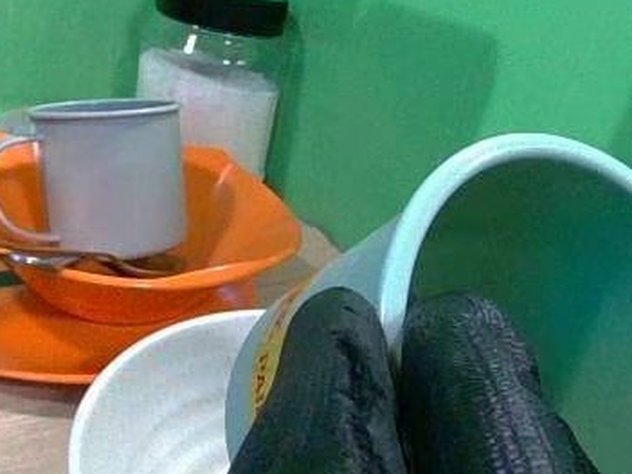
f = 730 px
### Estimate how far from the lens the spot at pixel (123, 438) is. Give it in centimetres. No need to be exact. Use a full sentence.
The spot at pixel (123, 438) is at a depth of 23 cm.

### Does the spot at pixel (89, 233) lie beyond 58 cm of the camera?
No.

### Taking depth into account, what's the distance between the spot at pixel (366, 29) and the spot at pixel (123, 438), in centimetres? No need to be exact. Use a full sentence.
The estimated distance from the spot at pixel (123, 438) to the spot at pixel (366, 29) is 33 cm.

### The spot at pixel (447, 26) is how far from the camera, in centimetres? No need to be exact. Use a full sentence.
The range from the camera to the spot at pixel (447, 26) is 43 cm.

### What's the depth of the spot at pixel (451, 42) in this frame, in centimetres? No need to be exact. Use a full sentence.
As far as I can tell, the spot at pixel (451, 42) is 43 cm from the camera.

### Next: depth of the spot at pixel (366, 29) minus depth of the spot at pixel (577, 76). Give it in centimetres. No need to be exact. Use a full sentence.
From the camera, the spot at pixel (366, 29) is more distant than the spot at pixel (577, 76) by 12 cm.

